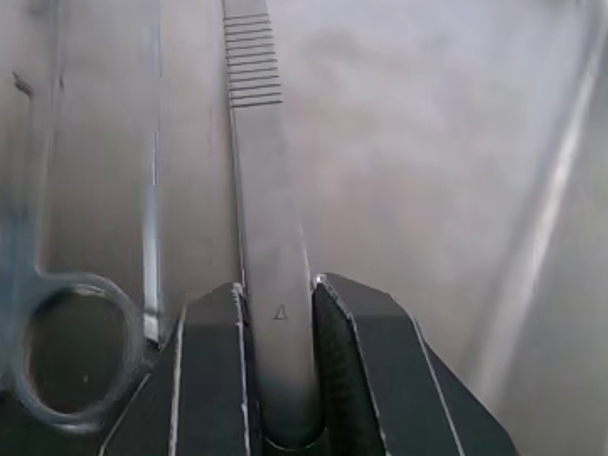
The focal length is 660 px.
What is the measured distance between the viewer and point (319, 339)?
9.1 centimetres

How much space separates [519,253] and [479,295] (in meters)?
0.011

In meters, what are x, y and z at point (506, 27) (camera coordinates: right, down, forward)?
(0.042, -0.042, 0.148)

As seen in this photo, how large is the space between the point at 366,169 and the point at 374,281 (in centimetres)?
2.3

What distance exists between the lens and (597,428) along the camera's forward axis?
103 millimetres

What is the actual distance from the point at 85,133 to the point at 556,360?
91mm

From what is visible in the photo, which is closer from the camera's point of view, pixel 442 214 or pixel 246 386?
pixel 246 386

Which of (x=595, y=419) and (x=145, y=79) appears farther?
(x=145, y=79)

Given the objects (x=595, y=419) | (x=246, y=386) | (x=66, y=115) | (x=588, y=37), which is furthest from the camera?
(x=588, y=37)

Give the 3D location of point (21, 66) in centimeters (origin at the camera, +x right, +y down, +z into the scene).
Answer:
(-5.8, -3.3, 13.1)

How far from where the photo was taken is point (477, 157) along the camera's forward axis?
132mm

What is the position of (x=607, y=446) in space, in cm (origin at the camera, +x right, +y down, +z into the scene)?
(4.3, 3.2, 10.0)

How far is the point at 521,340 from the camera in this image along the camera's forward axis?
0.113 metres

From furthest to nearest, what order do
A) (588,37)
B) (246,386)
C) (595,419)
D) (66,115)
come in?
(588,37) > (66,115) > (595,419) > (246,386)

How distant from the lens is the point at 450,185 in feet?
0.420

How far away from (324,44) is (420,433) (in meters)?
0.096

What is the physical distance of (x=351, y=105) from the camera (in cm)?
13.5

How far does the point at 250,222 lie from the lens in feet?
0.335

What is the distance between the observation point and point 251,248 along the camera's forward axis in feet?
0.327

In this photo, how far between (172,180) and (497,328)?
0.062 m

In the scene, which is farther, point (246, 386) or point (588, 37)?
point (588, 37)

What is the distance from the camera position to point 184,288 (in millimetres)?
110
